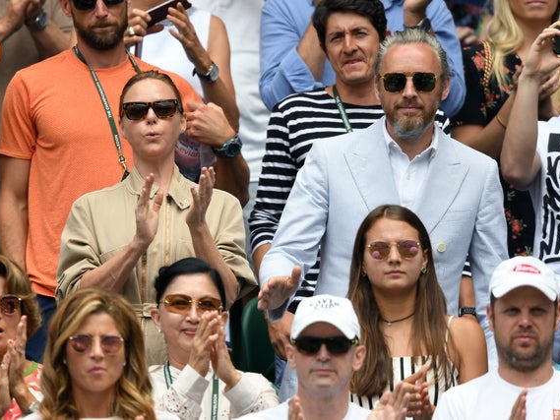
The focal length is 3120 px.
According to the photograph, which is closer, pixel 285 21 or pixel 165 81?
pixel 165 81

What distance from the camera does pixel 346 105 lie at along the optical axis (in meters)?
16.6

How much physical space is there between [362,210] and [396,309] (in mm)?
844

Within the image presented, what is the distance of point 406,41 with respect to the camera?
15.4 m

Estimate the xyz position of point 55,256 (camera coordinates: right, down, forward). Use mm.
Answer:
(-1169, 241, 16269)

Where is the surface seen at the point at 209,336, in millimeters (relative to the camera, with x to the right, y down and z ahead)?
(-307, 549, 13509)

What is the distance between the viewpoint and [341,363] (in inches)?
504

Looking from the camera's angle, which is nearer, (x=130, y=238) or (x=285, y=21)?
(x=130, y=238)

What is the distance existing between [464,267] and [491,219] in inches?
24.6

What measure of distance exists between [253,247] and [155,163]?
1.02 m

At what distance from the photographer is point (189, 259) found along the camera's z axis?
1462 cm

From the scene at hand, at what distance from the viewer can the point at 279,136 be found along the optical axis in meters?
16.6

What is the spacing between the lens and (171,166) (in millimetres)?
15705

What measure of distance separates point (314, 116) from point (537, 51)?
1.26 metres

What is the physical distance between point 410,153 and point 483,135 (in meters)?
2.51

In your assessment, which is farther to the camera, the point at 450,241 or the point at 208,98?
the point at 208,98

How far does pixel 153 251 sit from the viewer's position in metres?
15.1

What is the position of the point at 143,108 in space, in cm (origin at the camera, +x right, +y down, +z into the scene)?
(-68, -50, 1549)

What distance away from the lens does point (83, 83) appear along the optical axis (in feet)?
55.1

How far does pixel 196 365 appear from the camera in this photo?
44.3 feet

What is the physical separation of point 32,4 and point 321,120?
2.14 m
